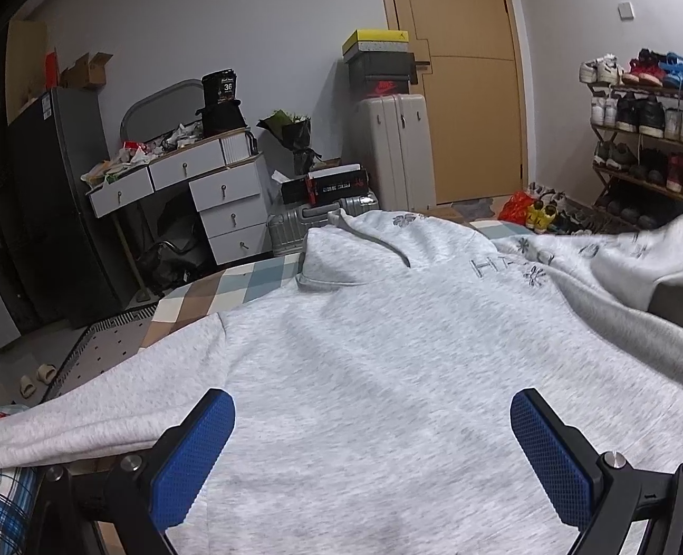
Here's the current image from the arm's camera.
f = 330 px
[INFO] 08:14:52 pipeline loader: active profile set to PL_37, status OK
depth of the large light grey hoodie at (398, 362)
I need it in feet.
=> 1.0 feet
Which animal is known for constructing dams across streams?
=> The beaver is known for constructing dams across streams.
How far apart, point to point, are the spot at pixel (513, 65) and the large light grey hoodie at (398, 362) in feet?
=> 7.2 feet
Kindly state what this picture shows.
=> The picture shows a grey item of clothing laid out in a furnished room, viewed from between the two fingers of a gripper.
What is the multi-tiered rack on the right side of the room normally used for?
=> It is normally used for storing and organising shoes.
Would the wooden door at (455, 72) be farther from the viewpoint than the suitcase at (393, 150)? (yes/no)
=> yes
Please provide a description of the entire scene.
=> A light grey garment is spread out across a checked surface in a room, with two dark gripper fingers bearing blue pads in the foreground. Behind it are a cluttered white dressing table with drawers, some luggage and stacked boxes. A closed door and a rack filled with shoes stand towards the right.
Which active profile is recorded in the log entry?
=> PL_37
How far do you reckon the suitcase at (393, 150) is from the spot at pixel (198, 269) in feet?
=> 3.5 feet
